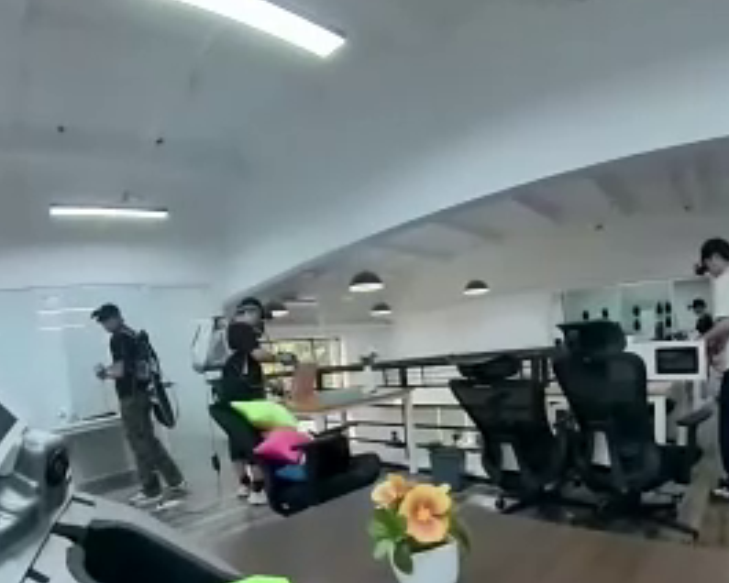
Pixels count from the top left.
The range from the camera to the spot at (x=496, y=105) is 2938 millimeters.
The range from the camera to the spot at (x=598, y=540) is 441 millimeters.
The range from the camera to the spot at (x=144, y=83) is 3519 millimeters.
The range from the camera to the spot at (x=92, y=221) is 4894 millimeters.
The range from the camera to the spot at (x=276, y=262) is 4918 millimeters.
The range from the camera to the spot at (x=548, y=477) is 1752 millimeters.
